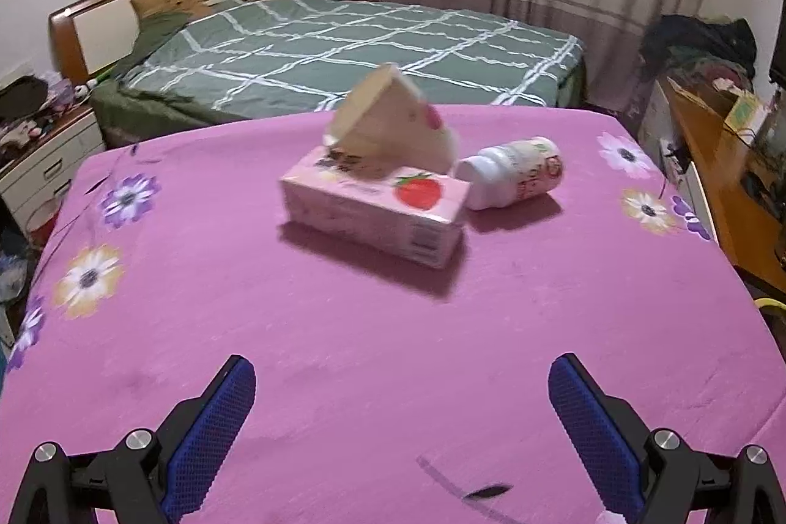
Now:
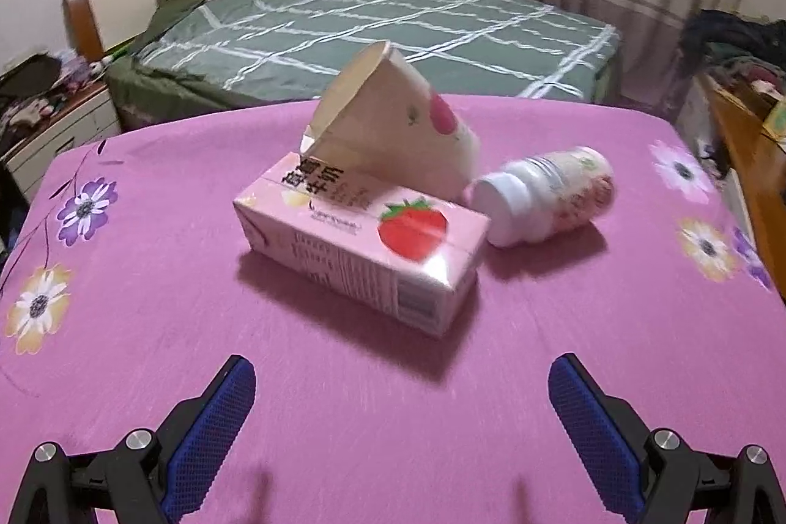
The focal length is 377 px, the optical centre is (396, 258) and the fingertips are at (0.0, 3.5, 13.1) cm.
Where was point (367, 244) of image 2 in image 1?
[387, 201]
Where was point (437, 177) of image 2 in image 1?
[430, 160]
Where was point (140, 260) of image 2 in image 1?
[188, 235]
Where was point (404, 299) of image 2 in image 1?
[414, 238]
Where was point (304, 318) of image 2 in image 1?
[336, 262]
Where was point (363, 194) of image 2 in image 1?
[379, 171]
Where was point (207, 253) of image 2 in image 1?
[249, 226]
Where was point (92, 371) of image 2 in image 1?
[157, 320]
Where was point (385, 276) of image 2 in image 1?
[401, 222]
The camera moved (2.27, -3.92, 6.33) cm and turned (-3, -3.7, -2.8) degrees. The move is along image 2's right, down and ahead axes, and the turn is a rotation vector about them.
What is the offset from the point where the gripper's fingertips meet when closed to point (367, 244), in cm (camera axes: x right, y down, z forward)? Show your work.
Same point in image 1: (387, 201)
Lens distortion: small
Without the rotation = (387, 201) rotated by (3, 3.7, 2.8) degrees = (415, 181)
Shift in y = 181 - 244 = -63 px
Pixels from centre = 181 - 258 = -77 px
Depth = (focal length * move down - pixels from centre * move ahead) / shift = (377 * (-3.92) - (-77) * 6.33) / (-63) = (-1477.84 - (-487.41)) / (-63) = -990.43 / (-63) = 15.7 cm
Right of the camera = (x - centre x) * depth / focal length = (367 - 396) * 15.7 / 377 = -1.2 cm
Down from the camera = (y - centre y) * depth / focal length = (244 - 258) * 15.7 / 377 = -0.6 cm
From the fingertips = (right, down, depth) - fingertips = (-1.2, -0.6, 15.7) - (0.0, 3.5, 13.1) = (-1.2, -4.1, 2.6) cm
Would closing now pinch that exact spot? no
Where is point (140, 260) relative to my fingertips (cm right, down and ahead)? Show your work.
Same point in image 1: (188, 235)
Lens distortion: too large to triangulate
Estimated depth ≈ 19.3 cm
Right of the camera ≈ -15.8 cm
Down from the camera ≈ 0.2 cm
From the fingertips = (right, down, depth) - fingertips = (-15.8, 0.2, 19.3) - (0.0, 3.5, 13.1) = (-15.8, -3.3, 6.2) cm
Would closing now pinch that exact spot? no
